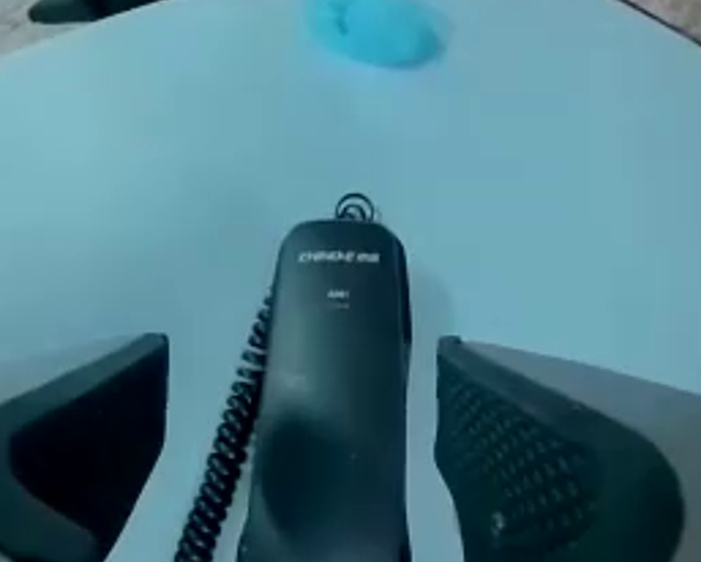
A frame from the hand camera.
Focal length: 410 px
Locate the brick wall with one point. This image doesn't seem to have a brick wall in it.
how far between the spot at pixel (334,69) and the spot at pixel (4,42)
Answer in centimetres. Around 285.3 cm.
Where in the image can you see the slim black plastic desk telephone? (328,448)
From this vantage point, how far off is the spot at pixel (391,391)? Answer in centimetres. The depth is 14.4 cm.
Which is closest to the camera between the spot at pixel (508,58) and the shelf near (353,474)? This image doesn't seem to have a shelf in it.
